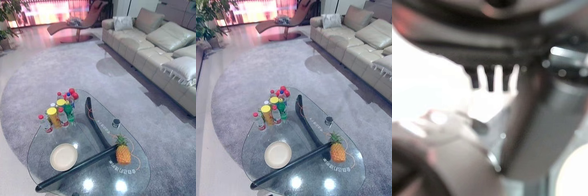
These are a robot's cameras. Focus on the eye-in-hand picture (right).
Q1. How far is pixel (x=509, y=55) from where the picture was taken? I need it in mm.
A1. 58

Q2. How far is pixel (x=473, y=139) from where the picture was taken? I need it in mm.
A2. 95

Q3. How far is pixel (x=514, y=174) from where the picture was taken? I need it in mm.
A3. 92

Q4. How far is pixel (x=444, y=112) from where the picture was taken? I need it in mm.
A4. 114

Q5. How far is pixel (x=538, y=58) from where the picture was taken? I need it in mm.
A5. 56

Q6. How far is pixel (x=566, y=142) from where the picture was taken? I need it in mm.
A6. 63

